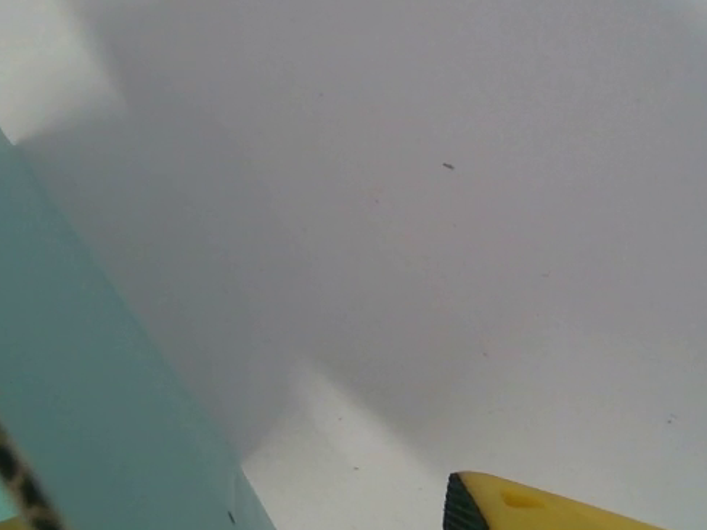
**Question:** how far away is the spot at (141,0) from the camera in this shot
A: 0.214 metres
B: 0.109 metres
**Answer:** A

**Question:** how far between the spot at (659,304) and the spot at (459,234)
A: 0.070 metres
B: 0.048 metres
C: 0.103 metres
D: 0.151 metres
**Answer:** A

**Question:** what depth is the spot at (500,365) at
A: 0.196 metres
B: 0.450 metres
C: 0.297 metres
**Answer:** A

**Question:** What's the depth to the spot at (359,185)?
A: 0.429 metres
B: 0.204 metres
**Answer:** B

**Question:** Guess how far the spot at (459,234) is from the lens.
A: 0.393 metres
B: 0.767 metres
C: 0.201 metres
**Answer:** C

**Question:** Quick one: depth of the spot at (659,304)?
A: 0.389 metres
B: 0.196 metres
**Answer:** B

